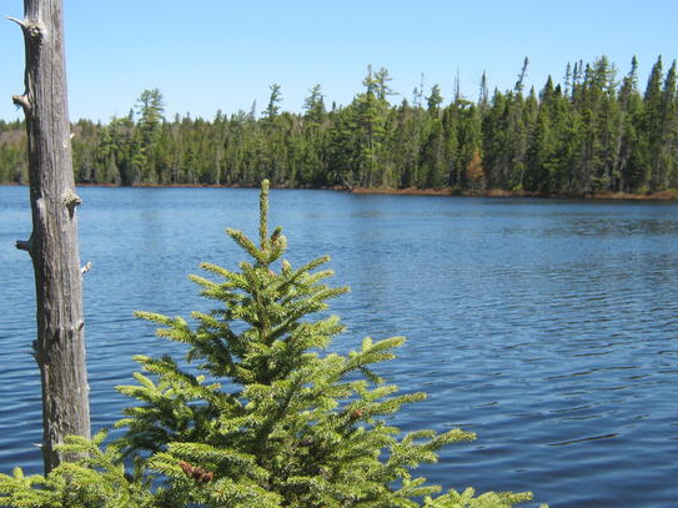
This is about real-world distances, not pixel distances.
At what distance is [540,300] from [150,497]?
848 inches

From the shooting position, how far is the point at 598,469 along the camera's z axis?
9.80m

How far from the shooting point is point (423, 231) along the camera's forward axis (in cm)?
5304

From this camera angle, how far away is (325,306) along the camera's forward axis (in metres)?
4.68

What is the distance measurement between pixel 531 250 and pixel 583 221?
1006 inches

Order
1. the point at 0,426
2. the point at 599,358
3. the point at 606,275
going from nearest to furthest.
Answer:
the point at 0,426 < the point at 599,358 < the point at 606,275

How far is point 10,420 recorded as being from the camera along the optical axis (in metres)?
11.3

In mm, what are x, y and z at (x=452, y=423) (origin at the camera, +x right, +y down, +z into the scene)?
(1737, 2600, 11529)

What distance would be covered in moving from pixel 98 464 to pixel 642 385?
1222 cm

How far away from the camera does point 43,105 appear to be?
4561 mm

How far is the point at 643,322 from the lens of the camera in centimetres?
2099

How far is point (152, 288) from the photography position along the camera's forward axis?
25.1 metres

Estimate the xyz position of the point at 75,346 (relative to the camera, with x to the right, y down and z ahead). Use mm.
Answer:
(-1642, 576, 4683)

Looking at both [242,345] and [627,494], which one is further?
[627,494]

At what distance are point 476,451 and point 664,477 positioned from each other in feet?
7.83

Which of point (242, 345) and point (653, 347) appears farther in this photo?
point (653, 347)

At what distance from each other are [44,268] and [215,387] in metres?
1.29

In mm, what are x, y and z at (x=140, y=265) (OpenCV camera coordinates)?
(-8419, 481, 31902)

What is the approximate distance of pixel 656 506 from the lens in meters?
8.71

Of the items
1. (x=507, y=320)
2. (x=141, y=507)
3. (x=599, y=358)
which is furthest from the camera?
(x=507, y=320)

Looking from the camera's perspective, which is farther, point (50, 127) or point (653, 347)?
point (653, 347)

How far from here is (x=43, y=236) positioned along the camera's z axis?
181 inches

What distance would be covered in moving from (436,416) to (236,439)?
801 cm
